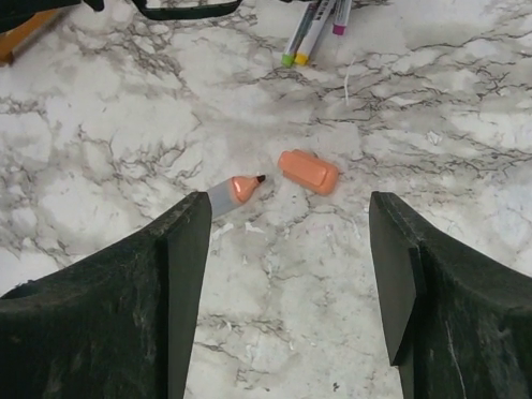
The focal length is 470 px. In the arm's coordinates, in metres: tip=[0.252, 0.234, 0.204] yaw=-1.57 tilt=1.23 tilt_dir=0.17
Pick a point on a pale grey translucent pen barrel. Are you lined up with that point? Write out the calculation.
Pale grey translucent pen barrel: at (231, 194)
Where the gripper would land if lowered straight down: (420, 250)
Error right in the image ≈ -0.143 m
Error up in the image ≈ 0.050 m
Image right, in the arm's axes = (cos(yaw), sin(yaw)) = (cos(-1.57), sin(-1.57)) = (0.001, -1.000)
Image up, in the arm's axes = (-sin(yaw), cos(yaw)) = (1.000, 0.001)
Move = error right * image right + error up * image up = -0.143 * (0.001, -1.000) + 0.050 * (1.000, 0.001) = (0.050, 0.143) m
Target = tip + move = (0.252, 0.234) + (0.050, 0.143) = (0.302, 0.377) m
Length of the move = sqrt(0.050^2 + 0.143^2) = 0.151 m
Lined up (within 0.02 m)? 0.151 >= 0.02, so no
